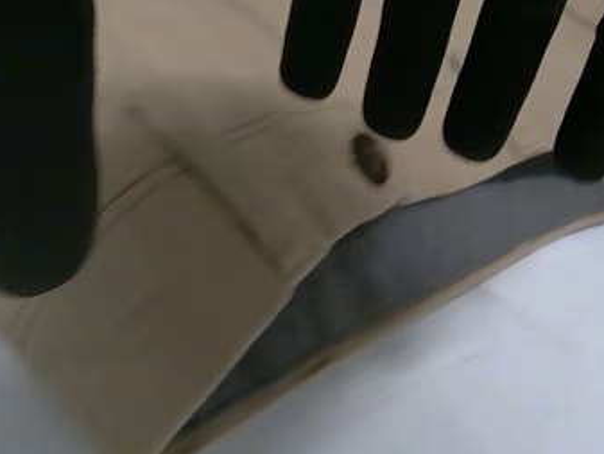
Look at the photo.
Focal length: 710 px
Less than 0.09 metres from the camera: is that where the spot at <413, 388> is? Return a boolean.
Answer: False
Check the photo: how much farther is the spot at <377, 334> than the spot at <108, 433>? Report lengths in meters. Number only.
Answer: 0.06
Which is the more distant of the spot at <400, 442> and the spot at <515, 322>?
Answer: spot at <515, 322>
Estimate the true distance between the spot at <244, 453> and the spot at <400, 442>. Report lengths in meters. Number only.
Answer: 0.05
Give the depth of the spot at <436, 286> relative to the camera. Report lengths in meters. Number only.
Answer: 0.23
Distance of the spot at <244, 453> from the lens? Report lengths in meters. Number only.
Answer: 0.17
